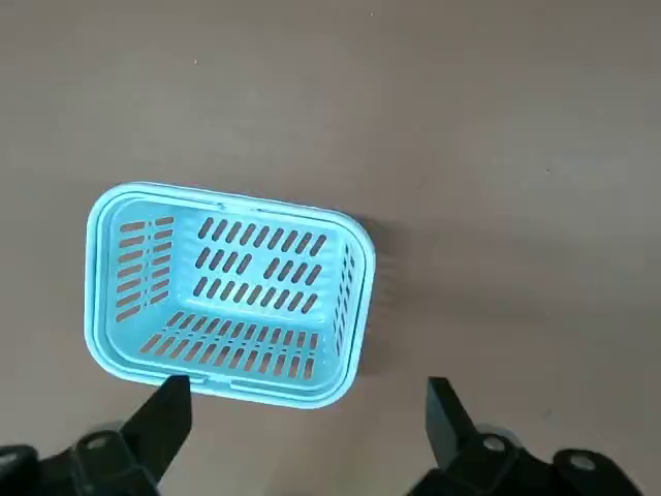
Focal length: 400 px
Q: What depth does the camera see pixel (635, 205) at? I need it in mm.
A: 588 mm.
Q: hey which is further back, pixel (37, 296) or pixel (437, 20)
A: Pixel (37, 296).
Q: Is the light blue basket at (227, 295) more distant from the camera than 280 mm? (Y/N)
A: Y.
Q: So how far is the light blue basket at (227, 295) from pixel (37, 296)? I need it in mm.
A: 315 mm.
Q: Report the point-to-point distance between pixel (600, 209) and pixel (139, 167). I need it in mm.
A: 693 mm.
